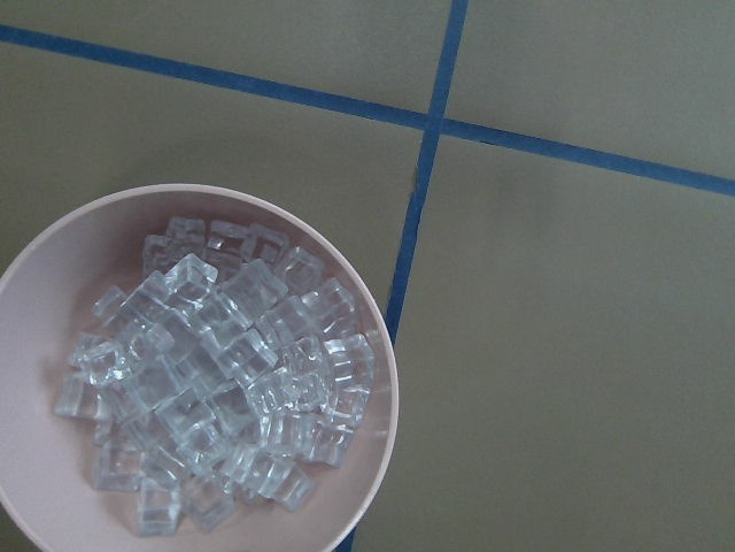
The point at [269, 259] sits 29 centimeters from the camera.
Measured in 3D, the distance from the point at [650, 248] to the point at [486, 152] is 12 centimeters.
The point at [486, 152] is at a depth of 34 centimeters.
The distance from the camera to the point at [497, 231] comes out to 34 centimeters.
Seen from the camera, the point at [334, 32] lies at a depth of 33 centimeters.
